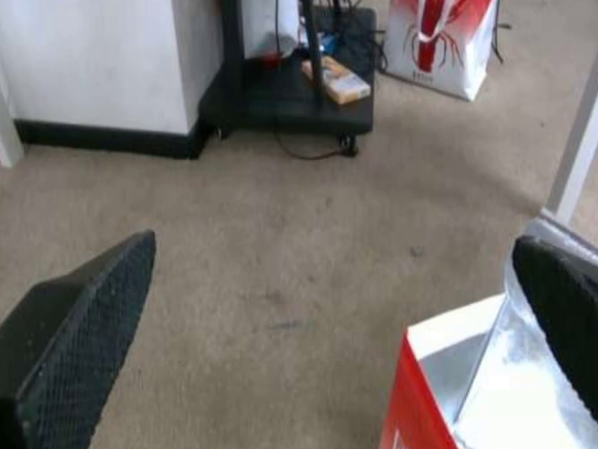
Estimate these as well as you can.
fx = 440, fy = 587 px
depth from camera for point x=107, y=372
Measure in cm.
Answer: about 9.0cm
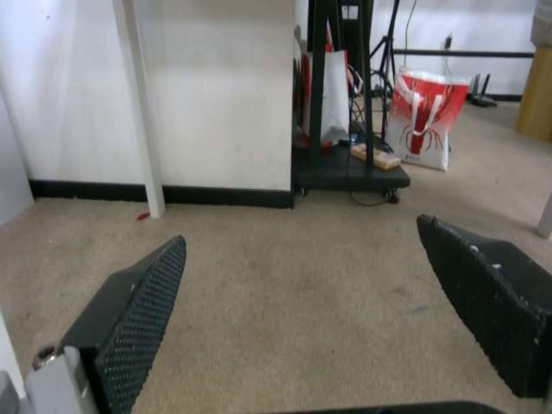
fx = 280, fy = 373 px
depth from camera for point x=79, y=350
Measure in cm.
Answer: about 6.5cm
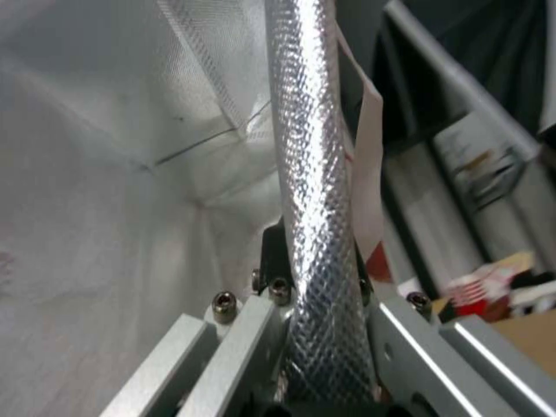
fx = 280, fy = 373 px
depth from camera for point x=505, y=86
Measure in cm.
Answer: about 93.1cm
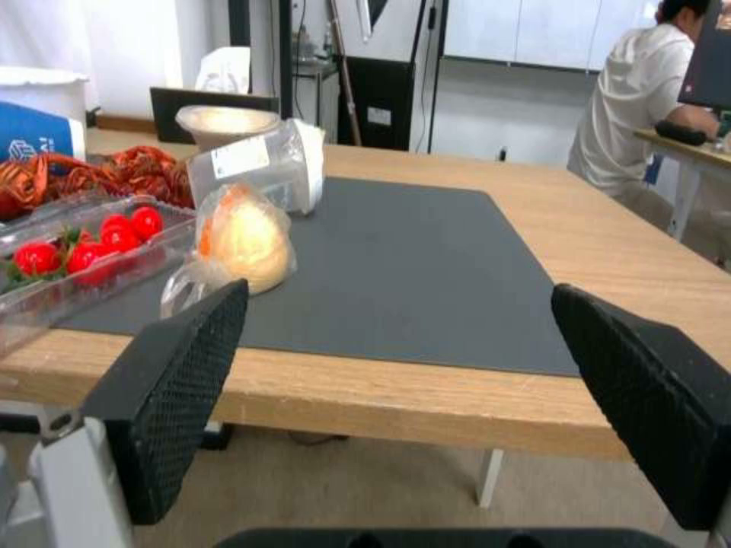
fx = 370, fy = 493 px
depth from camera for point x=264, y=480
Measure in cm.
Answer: about 103.9cm
